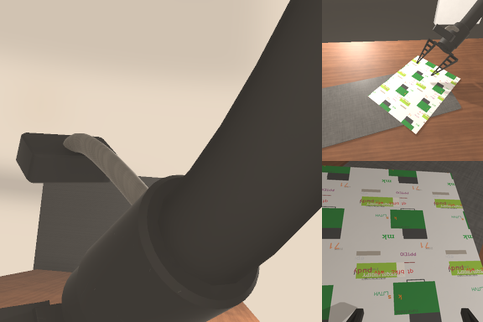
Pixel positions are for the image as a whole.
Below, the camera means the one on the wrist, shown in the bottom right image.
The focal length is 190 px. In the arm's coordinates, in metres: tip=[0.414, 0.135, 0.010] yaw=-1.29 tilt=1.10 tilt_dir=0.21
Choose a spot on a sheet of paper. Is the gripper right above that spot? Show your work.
Sheet of paper: at (377, 250)
Spot straight below the gripper: (407, 320)
Error right in the image ~ -0.031 m
Error up in the image ~ 0.068 m
Image right, in the arm's axes = (cos(yaw), sin(yaw)) = (cos(-1.29), sin(-1.29)) = (0.277, -0.961)
Image up, in the arm's axes = (-sin(yaw), cos(yaw)) = (0.961, 0.277)
Move = error right * image right + error up * image up = -0.031 * (0.277, -0.961) + 0.068 * (0.961, 0.277) = (0.057, 0.049) m
New position = tip + move = (0.414, 0.135) + (0.057, 0.049) = (0.471, 0.184) m
Length of the move = sqrt(0.057**2 + 0.049**2) = 0.075 m
Lined up (within 0.02 m)? 0.075 >= 0.02, so no
